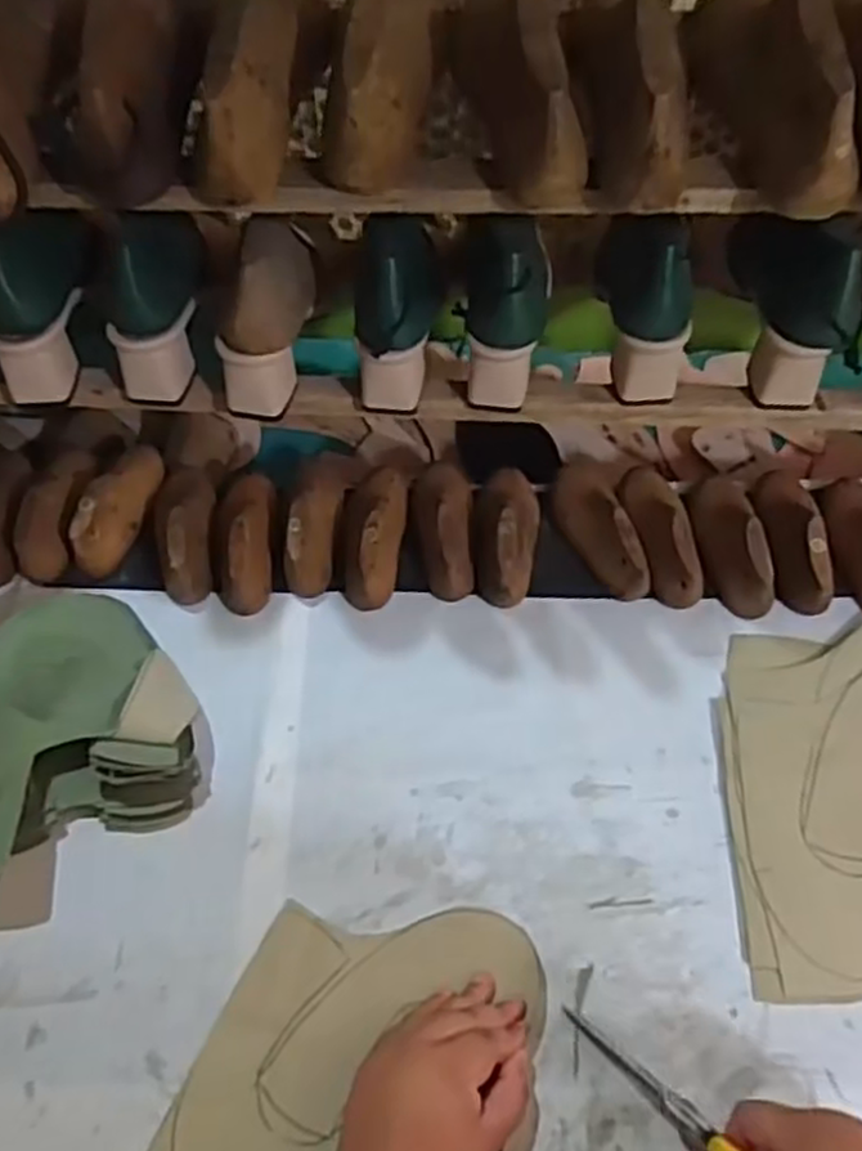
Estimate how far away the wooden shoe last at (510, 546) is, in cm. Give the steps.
Endpoints: (506, 469), (506, 607)
Real span ≈ 11.5 cm
Span in pixels = 607 − 469 = 138 px
Focal length ≈ 900 px
Distance from the camera = focal length × real span ÷ span in pixels = 900 × 11.5 ÷ 138 = 75.0 cm
